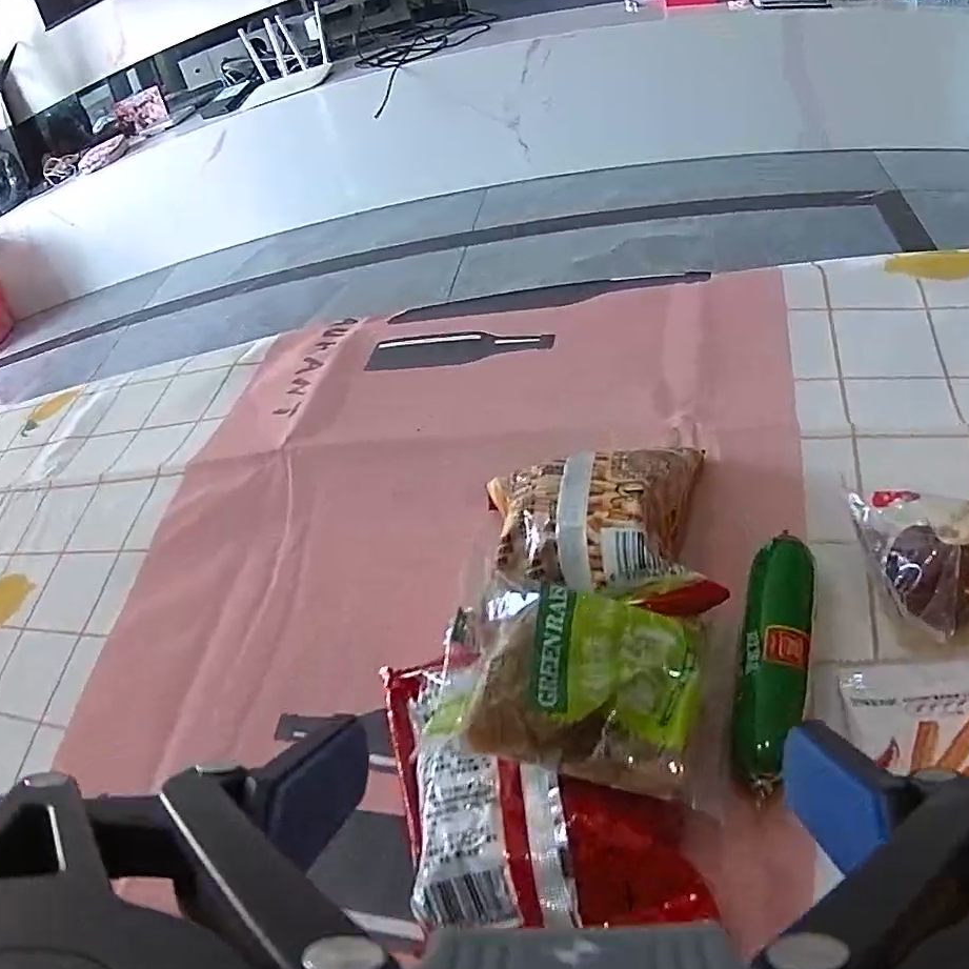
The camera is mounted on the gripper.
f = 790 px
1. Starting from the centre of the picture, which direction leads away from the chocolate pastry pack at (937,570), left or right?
left
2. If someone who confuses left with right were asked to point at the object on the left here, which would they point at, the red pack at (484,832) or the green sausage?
the green sausage
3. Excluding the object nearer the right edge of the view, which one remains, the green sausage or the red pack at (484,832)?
the red pack
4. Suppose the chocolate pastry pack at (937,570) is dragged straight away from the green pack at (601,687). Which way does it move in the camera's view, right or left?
right
